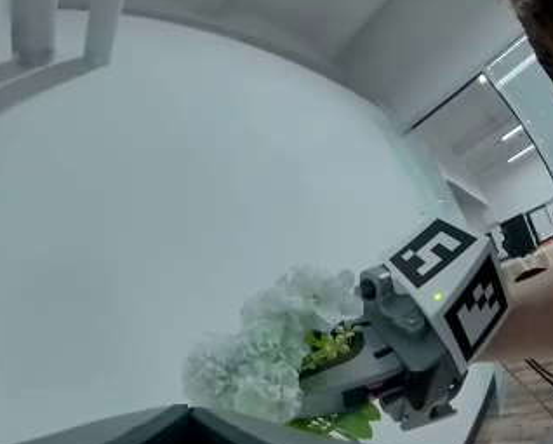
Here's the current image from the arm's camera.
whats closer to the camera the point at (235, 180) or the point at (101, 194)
The point at (101, 194)
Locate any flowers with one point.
(272, 345)
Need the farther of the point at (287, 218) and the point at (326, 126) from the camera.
The point at (326, 126)
